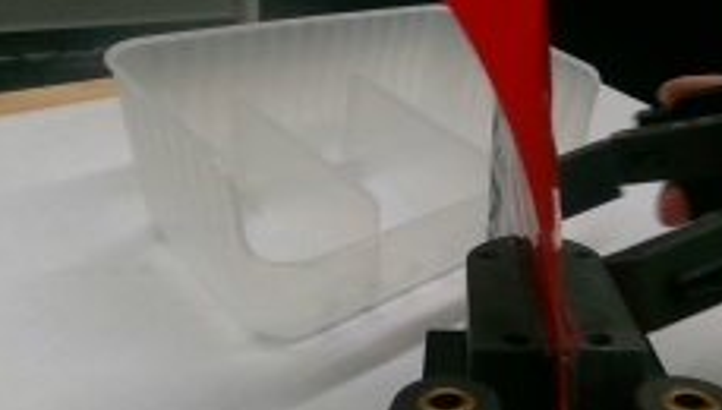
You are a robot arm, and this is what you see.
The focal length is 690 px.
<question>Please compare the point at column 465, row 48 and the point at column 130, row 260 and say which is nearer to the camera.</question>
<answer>The point at column 130, row 260</answer>
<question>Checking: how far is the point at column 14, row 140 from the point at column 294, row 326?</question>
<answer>0.239 m</answer>
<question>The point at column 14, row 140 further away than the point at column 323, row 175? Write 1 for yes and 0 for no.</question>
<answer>1</answer>
